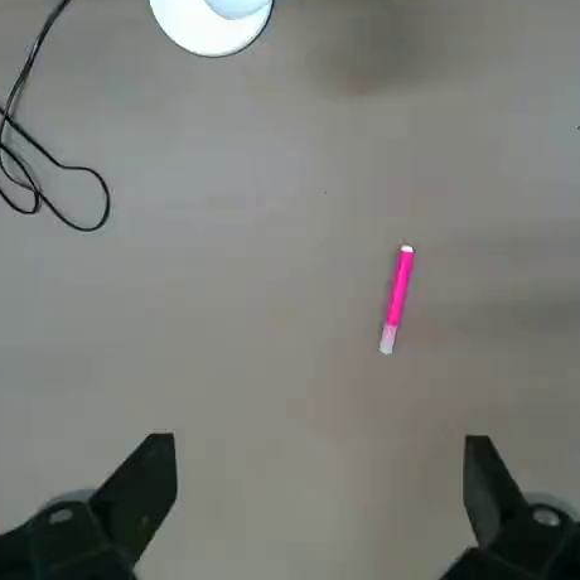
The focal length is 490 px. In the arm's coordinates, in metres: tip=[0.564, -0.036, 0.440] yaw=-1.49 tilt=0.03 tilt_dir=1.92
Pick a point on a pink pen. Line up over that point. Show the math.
Pink pen: pixel (406, 252)
Spot straight below the gripper: (357, 277)
Gap right in the image ≈ 0.058 m
Gap up in the image ≈ 0.030 m
Image right, in the arm's axes = (cos(yaw), sin(yaw)) = (cos(-1.49), sin(-1.49)) = (0.081, -0.997)
Image up, in the arm's axes = (-sin(yaw), cos(yaw)) = (0.997, 0.081)
Move = gap right × image right + gap up × image up = 0.058 × (0.081, -0.997) + 0.030 × (0.997, 0.081) = (0.035, -0.055) m
Target = tip + move = (0.564, -0.036) + (0.035, -0.055) = (0.599, -0.091) m
Distance to move = √(0.035² + (-0.055)²) = 0.065 m
Already lined up (within 0.02 m)? 0.065 ≥ 0.02, so no
